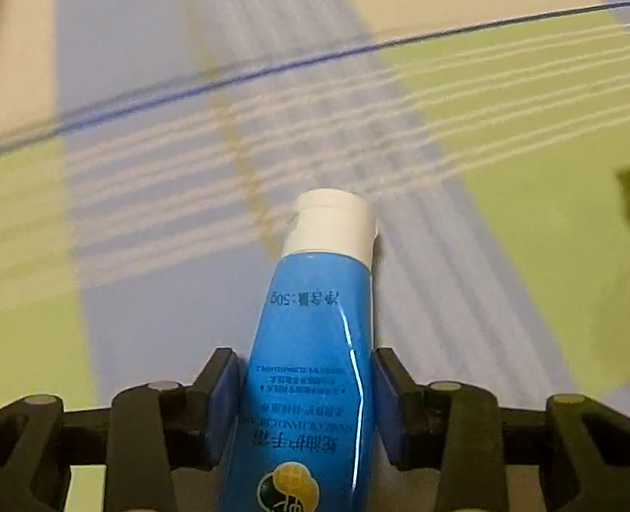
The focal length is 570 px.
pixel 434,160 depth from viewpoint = 21 centimetres
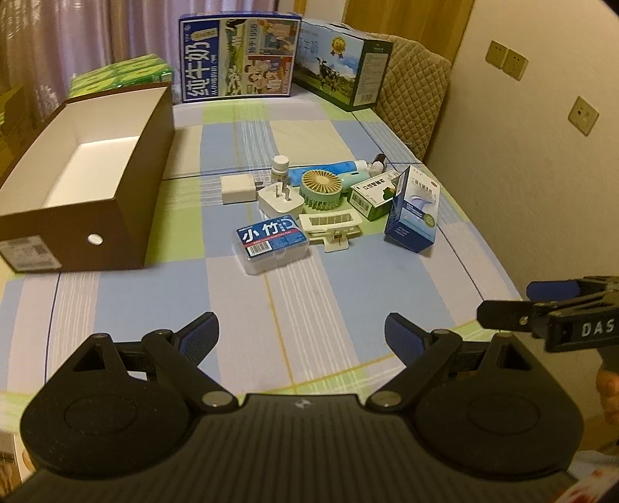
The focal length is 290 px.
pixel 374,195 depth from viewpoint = 43 centimetres
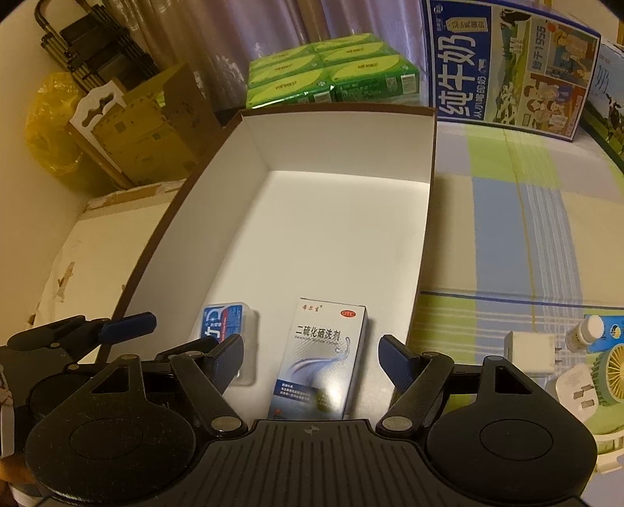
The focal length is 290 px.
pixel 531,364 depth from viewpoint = 20 centimetres
